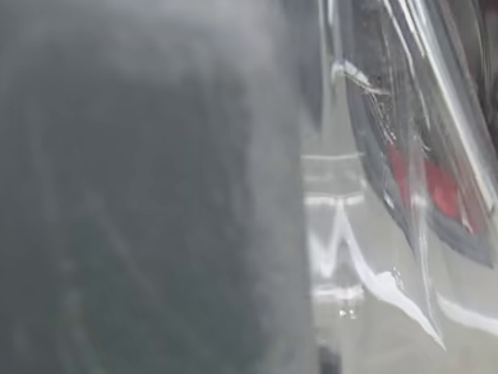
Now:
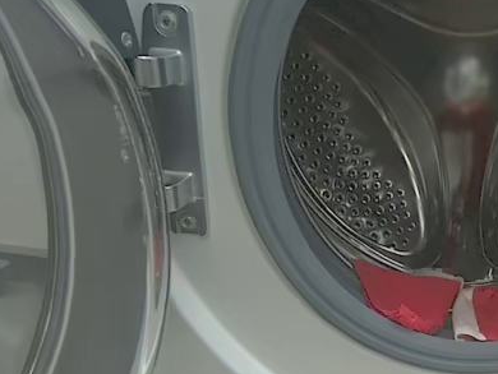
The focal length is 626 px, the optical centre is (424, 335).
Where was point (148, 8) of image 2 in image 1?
out of view
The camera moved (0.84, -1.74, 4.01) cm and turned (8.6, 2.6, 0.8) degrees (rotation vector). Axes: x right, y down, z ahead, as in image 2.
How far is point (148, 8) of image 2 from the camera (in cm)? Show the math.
In image 1: out of view, so can't triangulate
Depth ≈ 33.3 cm
